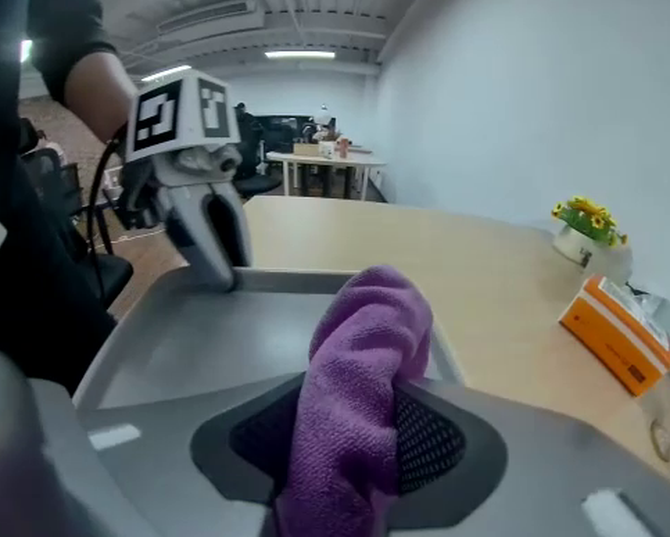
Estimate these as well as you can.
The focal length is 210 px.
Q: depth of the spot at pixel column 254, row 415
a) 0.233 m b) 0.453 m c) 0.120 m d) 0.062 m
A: d
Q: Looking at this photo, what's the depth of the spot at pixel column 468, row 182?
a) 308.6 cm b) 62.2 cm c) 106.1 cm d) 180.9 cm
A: c
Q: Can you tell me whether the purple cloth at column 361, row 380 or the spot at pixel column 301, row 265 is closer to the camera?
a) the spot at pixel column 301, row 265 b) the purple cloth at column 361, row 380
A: b
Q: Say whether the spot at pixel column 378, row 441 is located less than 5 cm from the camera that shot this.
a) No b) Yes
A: a
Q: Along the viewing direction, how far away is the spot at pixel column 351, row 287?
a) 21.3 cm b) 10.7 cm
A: b
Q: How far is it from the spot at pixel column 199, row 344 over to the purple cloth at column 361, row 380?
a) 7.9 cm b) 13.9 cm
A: b
